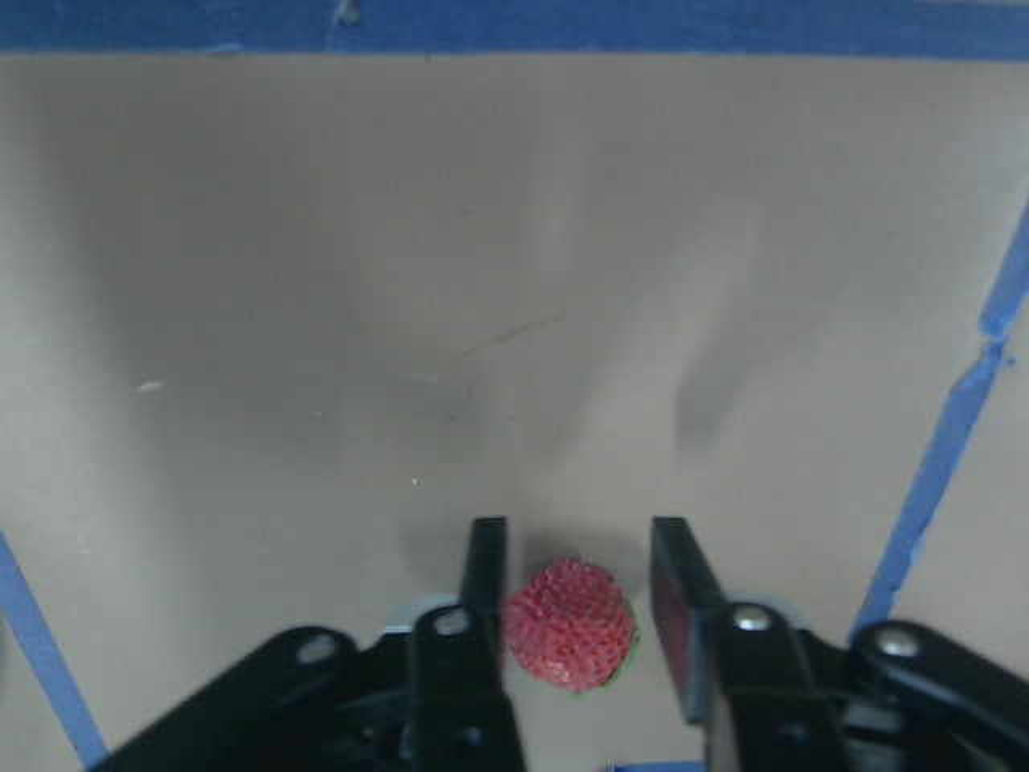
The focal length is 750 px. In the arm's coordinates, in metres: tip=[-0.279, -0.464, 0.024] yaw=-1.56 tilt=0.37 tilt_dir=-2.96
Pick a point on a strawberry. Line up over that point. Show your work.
Strawberry: pixel (568, 623)
Where the gripper would land: (567, 477)
Error right in the image ≈ -0.003 m
Error up in the image ≈ -0.022 m
Image right, in the arm's axes = (cos(yaw), sin(yaw)) = (cos(-1.56), sin(-1.56)) = (0.011, -1.000)
Image up, in the arm's axes = (-sin(yaw), cos(yaw)) = (1.000, 0.011)
Move = error right × image right + error up × image up = -0.003 × (0.011, -1.000) + (-0.022) × (1.000, 0.011) = (-0.022, 0.003) m
Goal = tip + move = (-0.279, -0.464) + (-0.022, 0.003) = (-0.301, -0.461) m
Length of the move = √((-0.022)² + 0.003²) = 0.022 m
Lined up before the move (within 0.02 m)? 0.022 ≥ 0.02, so no
